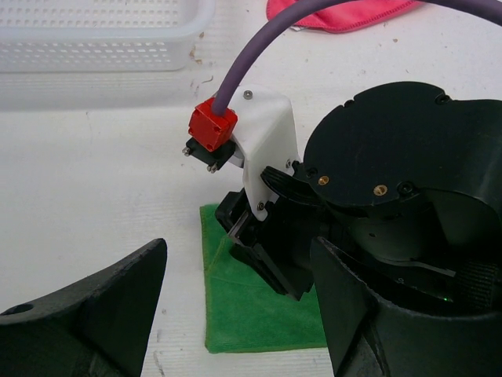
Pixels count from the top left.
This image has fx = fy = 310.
left or right for the towel seen at column 346, row 17
Use a full sentence.
Answer: Measured against the claw, the towel seen at column 346, row 17 lies right.
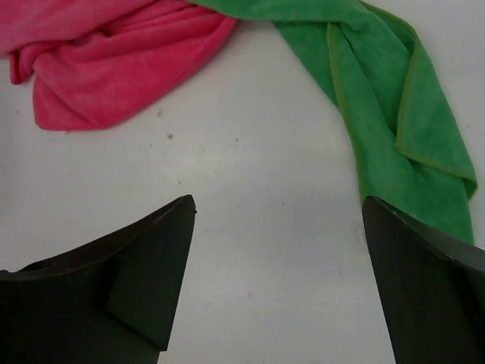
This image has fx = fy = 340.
left or right for the green cloth seen at column 363, row 54
Use a full sentence.
Answer: Measured against the claw, the green cloth seen at column 363, row 54 lies right.
